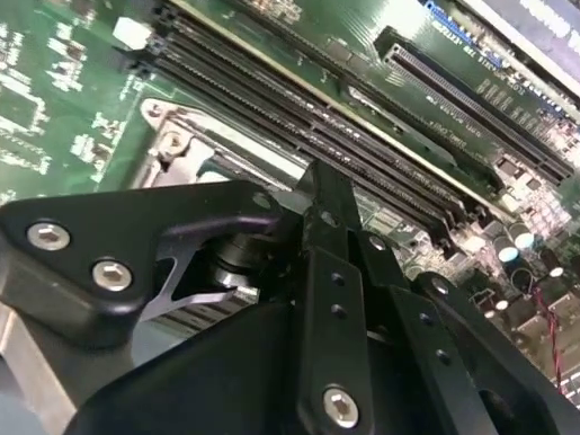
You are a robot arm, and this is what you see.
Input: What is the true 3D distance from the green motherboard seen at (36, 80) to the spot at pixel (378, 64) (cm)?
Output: 12.7 centimetres.
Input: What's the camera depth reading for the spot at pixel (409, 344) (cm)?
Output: 8.6 centimetres.
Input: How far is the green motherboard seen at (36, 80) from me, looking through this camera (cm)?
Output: 16.6 centimetres.
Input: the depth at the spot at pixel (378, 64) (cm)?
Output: 15.8 centimetres.
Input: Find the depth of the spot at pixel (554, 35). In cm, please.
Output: 8.4 centimetres.
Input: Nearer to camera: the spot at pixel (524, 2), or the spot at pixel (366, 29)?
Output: The spot at pixel (524, 2).
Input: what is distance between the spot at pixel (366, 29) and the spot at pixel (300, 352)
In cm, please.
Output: 11.9 centimetres.
